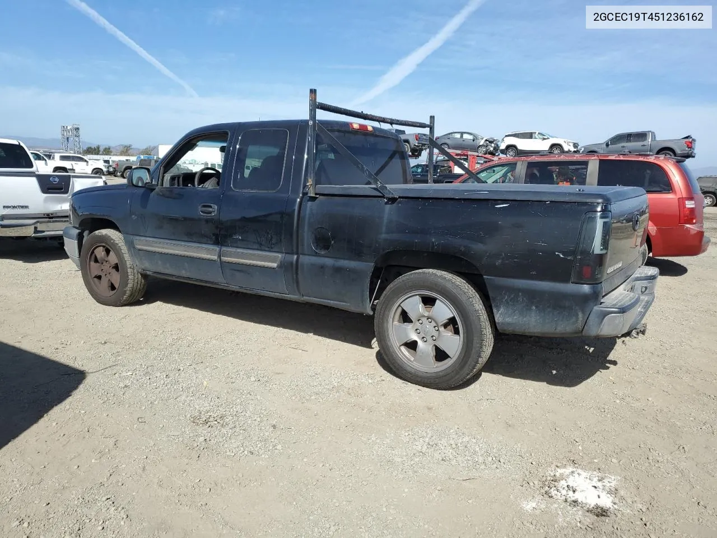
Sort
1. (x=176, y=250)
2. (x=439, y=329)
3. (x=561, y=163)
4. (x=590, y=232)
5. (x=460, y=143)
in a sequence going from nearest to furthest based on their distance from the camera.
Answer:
(x=590, y=232)
(x=439, y=329)
(x=176, y=250)
(x=561, y=163)
(x=460, y=143)

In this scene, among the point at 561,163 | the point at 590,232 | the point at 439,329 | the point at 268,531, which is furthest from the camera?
the point at 561,163

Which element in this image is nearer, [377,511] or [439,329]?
[377,511]

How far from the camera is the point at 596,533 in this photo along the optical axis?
2453 mm

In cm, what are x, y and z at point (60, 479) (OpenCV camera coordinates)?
(-152, 107, 282)

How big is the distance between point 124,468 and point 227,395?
3.18 feet

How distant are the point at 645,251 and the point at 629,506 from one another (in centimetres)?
258

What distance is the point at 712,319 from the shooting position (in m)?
5.71

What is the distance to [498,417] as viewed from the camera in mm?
3527

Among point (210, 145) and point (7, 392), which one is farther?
point (210, 145)

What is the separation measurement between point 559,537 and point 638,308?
183cm

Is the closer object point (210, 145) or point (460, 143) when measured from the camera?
point (210, 145)

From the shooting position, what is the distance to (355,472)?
2918 mm

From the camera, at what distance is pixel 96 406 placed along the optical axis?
361 cm

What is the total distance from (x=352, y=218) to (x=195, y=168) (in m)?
16.8

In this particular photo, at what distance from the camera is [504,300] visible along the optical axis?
3.57m

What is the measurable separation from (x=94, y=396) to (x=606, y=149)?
28619mm

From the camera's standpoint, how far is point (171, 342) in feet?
15.9

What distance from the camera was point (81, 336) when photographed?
4938 mm

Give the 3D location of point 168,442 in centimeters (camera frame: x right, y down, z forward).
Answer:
(-110, 100, 319)

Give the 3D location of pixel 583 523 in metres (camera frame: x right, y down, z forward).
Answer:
(1.03, 1.16, 2.52)

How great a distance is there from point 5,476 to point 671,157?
26.7 feet

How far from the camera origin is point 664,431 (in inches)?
132
